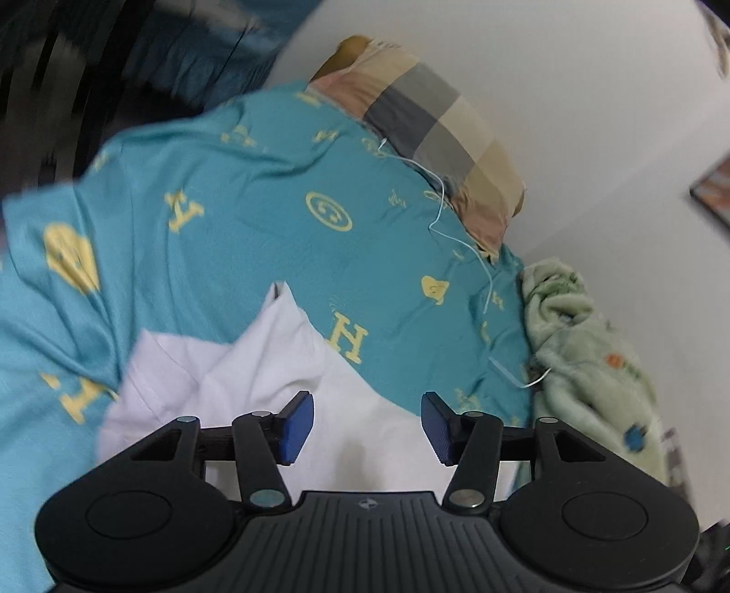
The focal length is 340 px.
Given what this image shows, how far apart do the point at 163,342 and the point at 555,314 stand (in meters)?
0.827

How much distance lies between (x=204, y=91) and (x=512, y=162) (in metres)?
1.068

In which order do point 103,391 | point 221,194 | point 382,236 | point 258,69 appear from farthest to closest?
point 258,69, point 382,236, point 221,194, point 103,391

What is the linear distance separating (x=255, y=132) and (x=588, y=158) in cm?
126.3

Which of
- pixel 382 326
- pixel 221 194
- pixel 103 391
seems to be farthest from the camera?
pixel 382 326

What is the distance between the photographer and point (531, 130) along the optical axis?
101.4 cm

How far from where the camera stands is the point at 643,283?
32.52 inches

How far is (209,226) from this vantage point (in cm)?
27.6

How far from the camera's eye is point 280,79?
38.55 inches

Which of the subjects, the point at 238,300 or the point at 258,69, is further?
the point at 258,69

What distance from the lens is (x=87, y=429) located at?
5.17 inches

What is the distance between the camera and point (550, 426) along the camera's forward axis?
0.089 metres

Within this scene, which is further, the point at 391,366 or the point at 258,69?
the point at 258,69

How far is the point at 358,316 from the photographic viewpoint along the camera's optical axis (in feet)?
1.189

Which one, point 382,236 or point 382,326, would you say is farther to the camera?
point 382,236

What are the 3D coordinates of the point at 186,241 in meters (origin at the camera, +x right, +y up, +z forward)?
(-0.152, 0.064, 0.250)

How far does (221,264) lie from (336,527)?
259mm

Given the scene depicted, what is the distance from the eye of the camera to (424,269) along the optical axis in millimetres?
539

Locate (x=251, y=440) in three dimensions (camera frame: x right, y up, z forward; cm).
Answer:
(-3.2, -3.3, 8.4)

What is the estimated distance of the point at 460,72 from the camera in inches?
35.79

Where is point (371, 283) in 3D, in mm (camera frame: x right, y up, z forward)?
(1, 43, 414)

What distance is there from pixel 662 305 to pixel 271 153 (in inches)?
41.97

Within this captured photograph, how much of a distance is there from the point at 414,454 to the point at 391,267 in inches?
10.92
